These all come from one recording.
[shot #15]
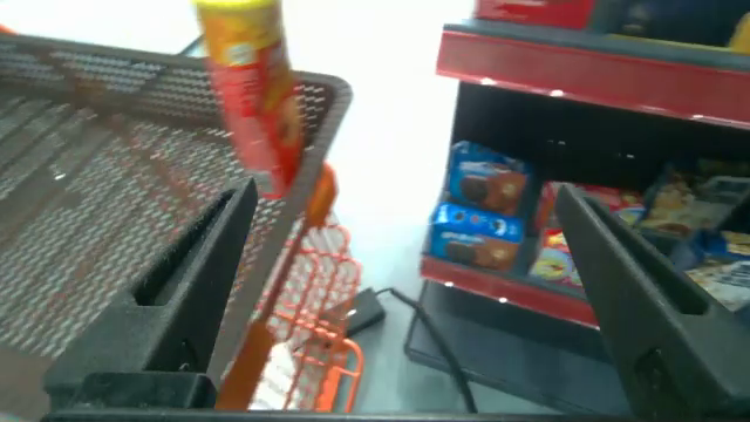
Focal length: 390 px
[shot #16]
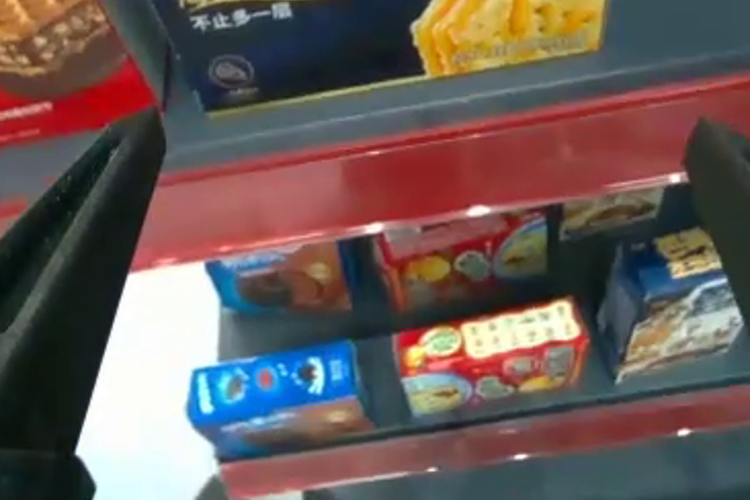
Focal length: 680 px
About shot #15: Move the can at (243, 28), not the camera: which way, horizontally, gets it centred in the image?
right
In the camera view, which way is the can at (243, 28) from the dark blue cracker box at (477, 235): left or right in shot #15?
left
